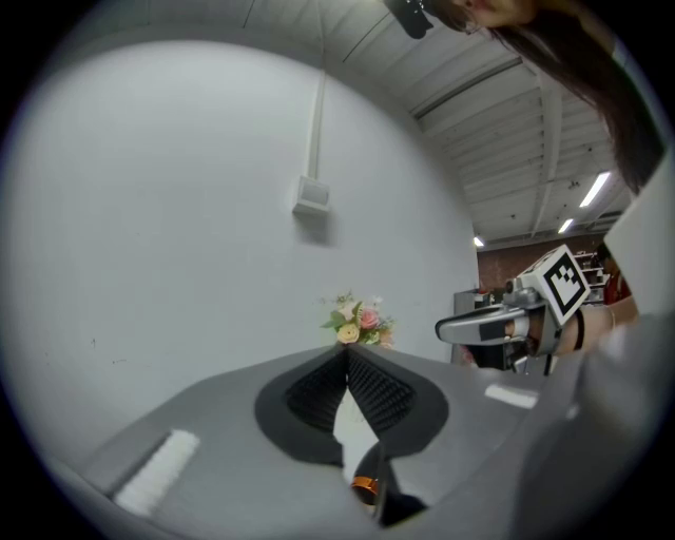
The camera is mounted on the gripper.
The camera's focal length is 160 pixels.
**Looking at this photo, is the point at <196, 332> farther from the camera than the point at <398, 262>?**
No

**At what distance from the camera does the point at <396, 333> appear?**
534 millimeters

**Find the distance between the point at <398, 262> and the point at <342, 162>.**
405 millimeters

